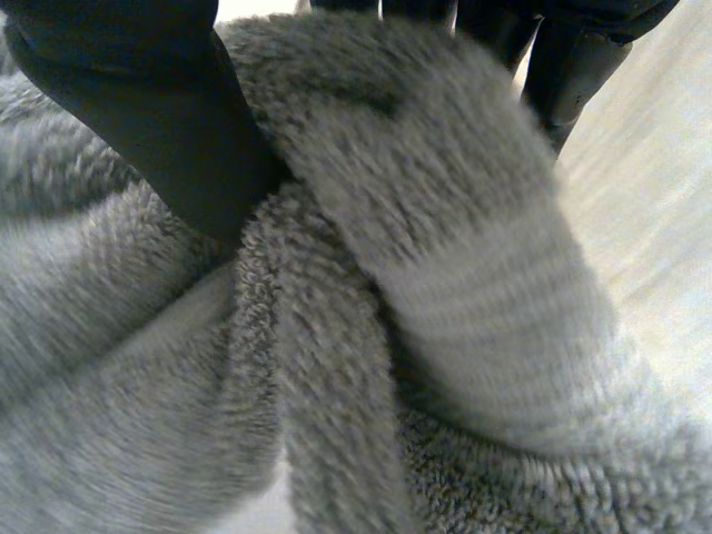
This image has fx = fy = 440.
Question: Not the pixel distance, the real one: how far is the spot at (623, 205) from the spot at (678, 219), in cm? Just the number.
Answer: 5.2

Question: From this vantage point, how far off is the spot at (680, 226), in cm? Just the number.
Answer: 44.3

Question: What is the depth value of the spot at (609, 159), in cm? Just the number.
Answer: 48.5

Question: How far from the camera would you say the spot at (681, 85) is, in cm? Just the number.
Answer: 44.7

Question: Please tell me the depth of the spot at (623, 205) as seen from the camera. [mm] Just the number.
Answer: 474

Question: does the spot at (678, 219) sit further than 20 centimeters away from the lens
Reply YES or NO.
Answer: YES

